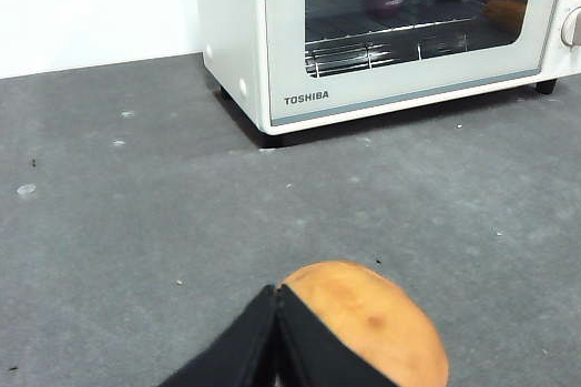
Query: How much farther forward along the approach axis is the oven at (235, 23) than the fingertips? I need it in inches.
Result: roughly 13.9 in
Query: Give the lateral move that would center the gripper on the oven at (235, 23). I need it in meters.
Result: left: 0.035 m
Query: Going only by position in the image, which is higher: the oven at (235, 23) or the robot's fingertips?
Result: the oven at (235, 23)
